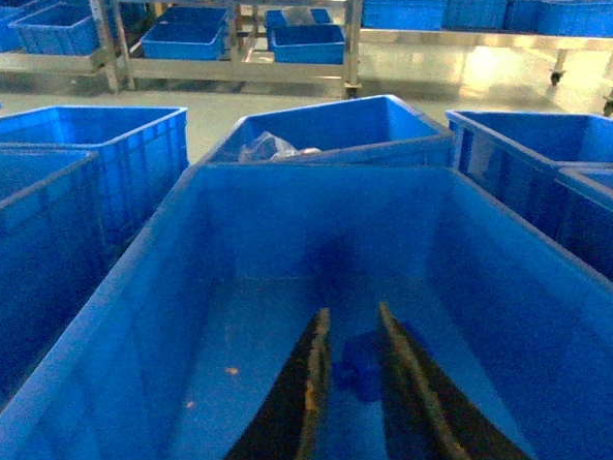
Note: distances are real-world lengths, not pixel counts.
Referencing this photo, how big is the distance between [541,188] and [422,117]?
216 millimetres

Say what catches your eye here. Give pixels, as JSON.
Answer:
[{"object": "empty blue bin", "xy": [287, 222]}]

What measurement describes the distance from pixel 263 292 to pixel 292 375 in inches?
18.56

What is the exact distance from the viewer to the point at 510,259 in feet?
1.192

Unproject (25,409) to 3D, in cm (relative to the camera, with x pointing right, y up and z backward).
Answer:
(-11.5, -7.4, -17.1)

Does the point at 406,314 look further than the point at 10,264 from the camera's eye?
Yes

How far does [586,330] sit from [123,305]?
0.299m

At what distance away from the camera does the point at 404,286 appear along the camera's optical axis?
551mm

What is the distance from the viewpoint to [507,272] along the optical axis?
36.9 centimetres

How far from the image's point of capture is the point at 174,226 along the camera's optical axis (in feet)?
1.249

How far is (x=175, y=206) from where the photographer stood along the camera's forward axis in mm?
391

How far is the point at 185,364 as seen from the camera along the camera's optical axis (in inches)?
15.43

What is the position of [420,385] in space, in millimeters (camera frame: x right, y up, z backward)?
(20, -28, -74)

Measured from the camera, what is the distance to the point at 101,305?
0.790 ft

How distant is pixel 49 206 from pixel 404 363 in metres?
0.482

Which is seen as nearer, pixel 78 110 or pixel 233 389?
pixel 233 389

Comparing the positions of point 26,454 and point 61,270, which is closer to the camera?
point 26,454

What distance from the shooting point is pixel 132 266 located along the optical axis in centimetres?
28.2
